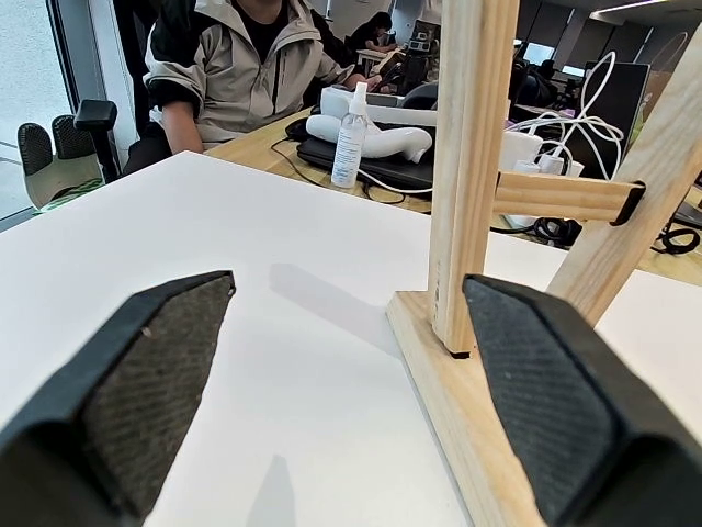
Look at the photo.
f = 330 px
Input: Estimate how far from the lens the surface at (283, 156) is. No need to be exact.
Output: approximately 583 mm
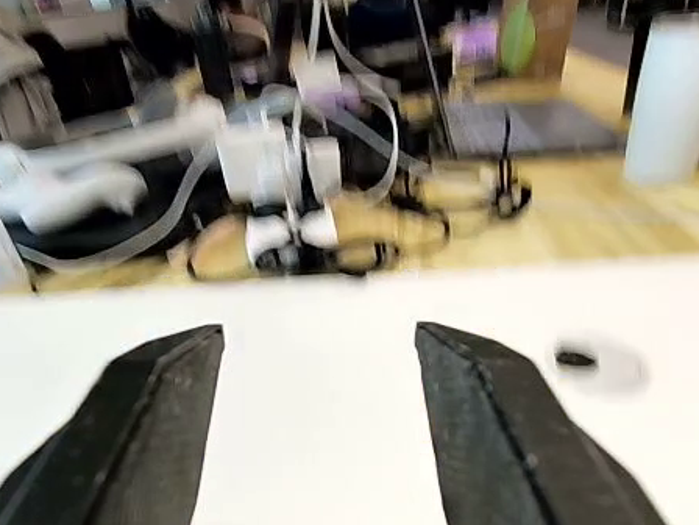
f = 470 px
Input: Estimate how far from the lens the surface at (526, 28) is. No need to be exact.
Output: approximately 1044 mm
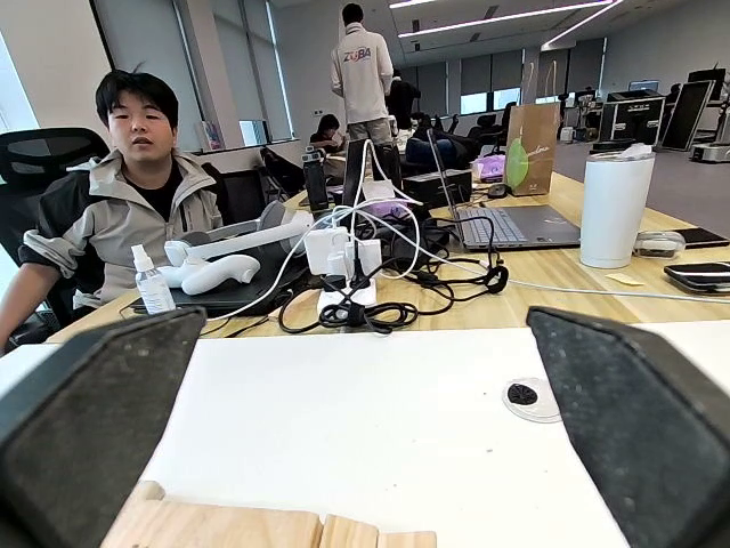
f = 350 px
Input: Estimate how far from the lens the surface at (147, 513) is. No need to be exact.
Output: approximately 237 mm
